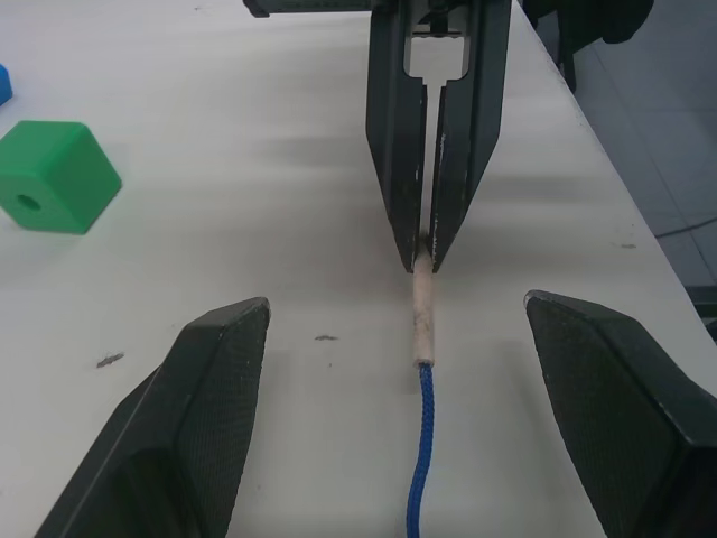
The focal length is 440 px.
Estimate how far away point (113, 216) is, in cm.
17.0
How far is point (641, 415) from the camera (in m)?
0.062
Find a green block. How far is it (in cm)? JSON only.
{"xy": [58, 178], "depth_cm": 14.8}
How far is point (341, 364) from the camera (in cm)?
12.0
